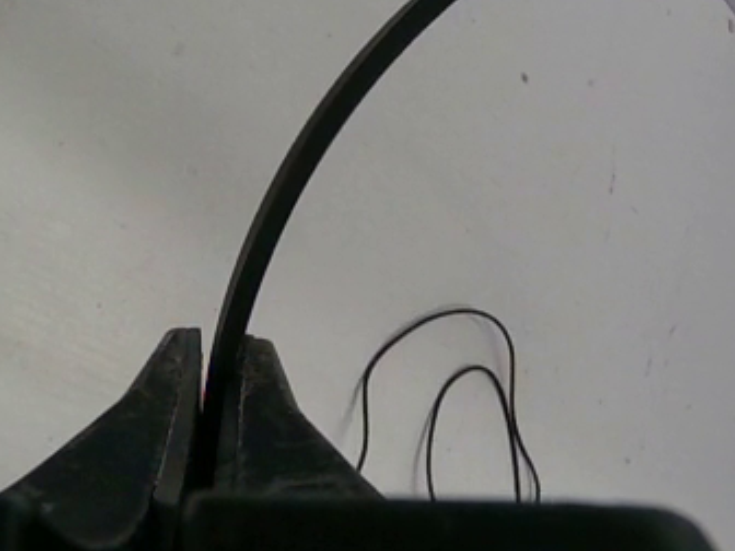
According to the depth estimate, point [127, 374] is 35.0 cm from the camera.
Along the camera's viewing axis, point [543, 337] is 55.1 cm out.
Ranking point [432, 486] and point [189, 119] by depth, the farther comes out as point [432, 486].
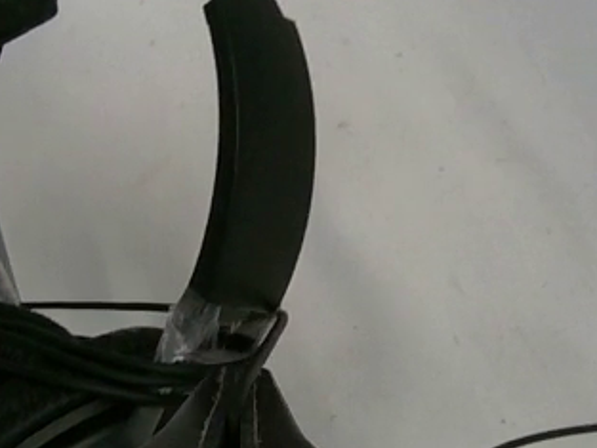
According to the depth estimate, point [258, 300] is 17.3 cm from the camera.
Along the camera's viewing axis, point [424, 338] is 32.2 cm out.
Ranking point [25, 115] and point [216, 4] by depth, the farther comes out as point [25, 115].
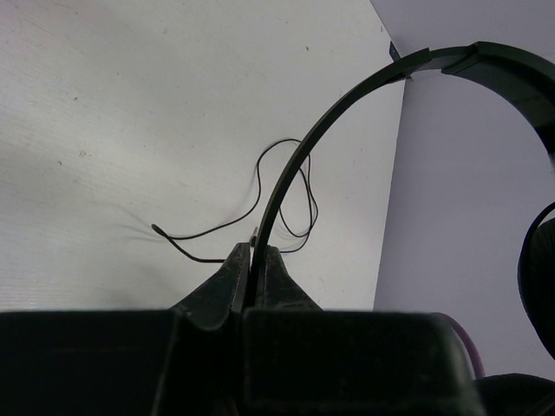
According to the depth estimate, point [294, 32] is 49.4 cm from the camera.
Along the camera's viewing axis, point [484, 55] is 11.2 cm out.
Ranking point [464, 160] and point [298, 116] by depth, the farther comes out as point [464, 160].
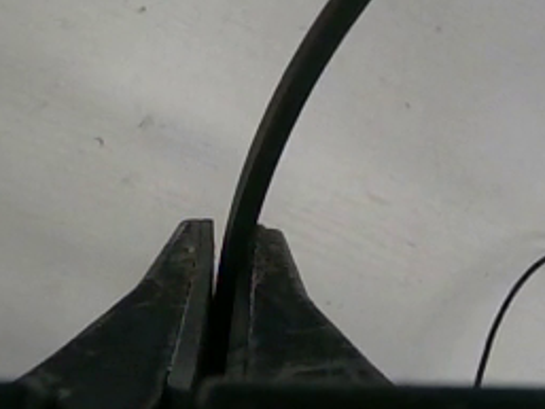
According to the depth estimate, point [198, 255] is 12.4 cm from the camera.
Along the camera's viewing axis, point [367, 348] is 35.3 cm out.
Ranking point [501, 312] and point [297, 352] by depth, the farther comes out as point [501, 312].
